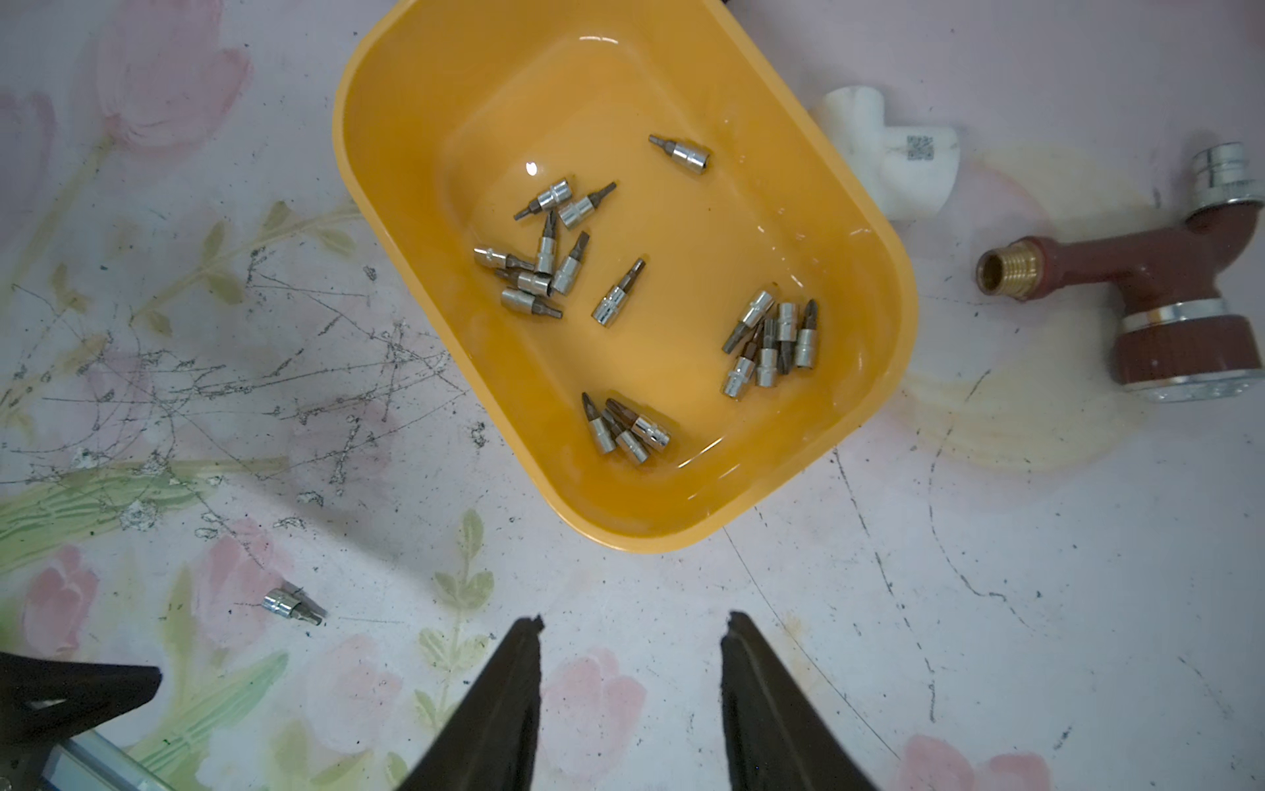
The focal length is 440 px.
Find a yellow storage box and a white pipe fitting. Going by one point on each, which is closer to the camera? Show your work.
Yellow storage box: at (548, 103), depth ≈ 24.4 cm
White pipe fitting: at (889, 164), depth ≈ 19.2 cm
Compare the depths: 19.2 < 24.4
Closer to the camera: white pipe fitting
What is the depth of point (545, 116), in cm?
24.4
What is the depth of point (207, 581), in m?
0.27
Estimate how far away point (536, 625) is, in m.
0.24
